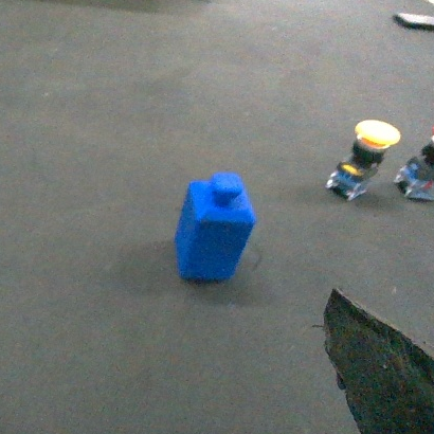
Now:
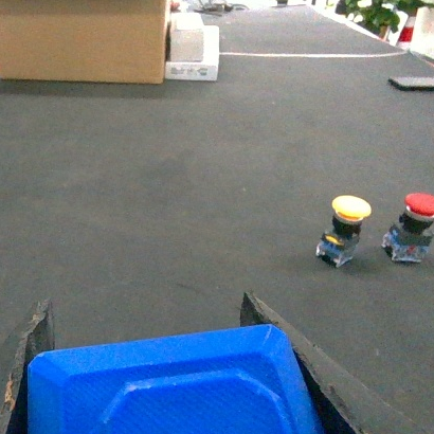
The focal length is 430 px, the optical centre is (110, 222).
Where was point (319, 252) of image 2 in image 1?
[331, 183]
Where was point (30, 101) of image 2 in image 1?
[4, 2]
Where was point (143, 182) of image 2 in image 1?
[135, 98]
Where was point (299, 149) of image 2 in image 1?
[303, 77]
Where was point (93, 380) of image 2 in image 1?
moved
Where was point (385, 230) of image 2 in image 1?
[401, 164]
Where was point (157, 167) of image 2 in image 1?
[150, 84]
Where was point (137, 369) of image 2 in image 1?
moved
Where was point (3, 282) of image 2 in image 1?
out of view
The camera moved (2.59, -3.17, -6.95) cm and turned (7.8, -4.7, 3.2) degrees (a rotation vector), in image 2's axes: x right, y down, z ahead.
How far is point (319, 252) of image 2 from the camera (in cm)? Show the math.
In image 1: (331, 183)
Lens distortion: small
Corrected for the turn = (331, 183) rotated by (-7.8, 4.7, -3.2) degrees = (375, 227)
Disparity in x = 375 - 319 = 56 px
Pixels from centre = 375 - 110 = 265 px
Depth = (focal length · move right - pixels from centre · move ahead) / disparity = (430 · 2.59 - 265 · (-6.95)) / 56 = (1113.7 - (-1841.75)) / 56 = 2955.45 / 56 = 52.8 cm
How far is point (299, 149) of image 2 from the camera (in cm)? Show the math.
In image 1: (303, 77)
Lens distortion: small
Corrected for the turn = (303, 77) rotated by (-7.8, 4.7, -3.2) degrees = (332, 124)
Disparity in x = 332 - 299 = 33 px
Pixels from centre = 332 - 110 = 222 px
Depth = (focal length · move right - pixels from centre · move ahead) / disparity = (430 · 2.59 - 222 · (-6.95)) / 33 = (1113.7 - (-1542.9)) / 33 = 2656.6 / 33 = 80.5 cm
